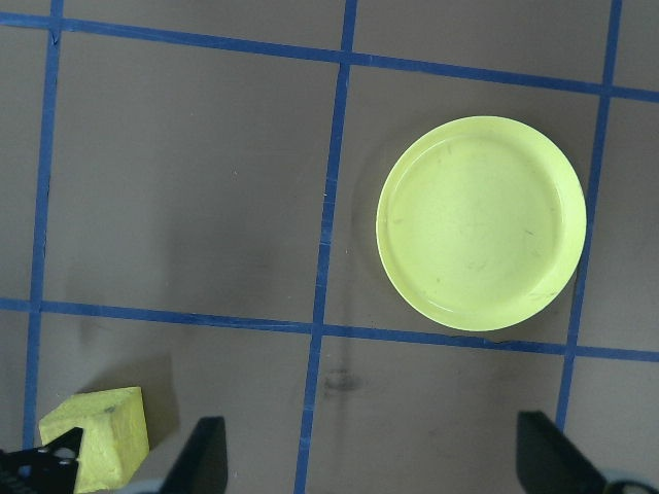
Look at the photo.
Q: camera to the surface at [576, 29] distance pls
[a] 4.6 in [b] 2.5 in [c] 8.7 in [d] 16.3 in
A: [d]
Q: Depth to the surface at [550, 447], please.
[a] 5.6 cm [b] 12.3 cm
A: [b]
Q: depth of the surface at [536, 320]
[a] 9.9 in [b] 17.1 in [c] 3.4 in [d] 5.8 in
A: [b]
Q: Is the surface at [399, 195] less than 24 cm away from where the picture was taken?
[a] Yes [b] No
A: [b]
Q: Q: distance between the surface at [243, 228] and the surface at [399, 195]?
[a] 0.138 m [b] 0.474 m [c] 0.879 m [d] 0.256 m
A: [a]
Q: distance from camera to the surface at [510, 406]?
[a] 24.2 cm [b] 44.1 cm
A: [b]
